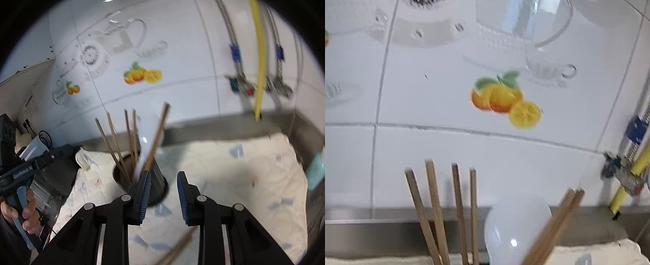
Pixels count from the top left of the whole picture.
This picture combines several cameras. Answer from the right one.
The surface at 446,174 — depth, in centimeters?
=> The depth is 32.1 centimeters.
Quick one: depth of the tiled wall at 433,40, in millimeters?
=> The camera is 256 millimeters from the tiled wall at 433,40.
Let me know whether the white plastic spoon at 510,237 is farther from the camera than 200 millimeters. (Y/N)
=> Y
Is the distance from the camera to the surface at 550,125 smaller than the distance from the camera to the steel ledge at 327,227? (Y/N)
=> N
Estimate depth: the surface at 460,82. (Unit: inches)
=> Approximately 11.2 inches.
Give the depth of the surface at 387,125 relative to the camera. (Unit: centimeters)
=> Close to 27.0 centimeters.
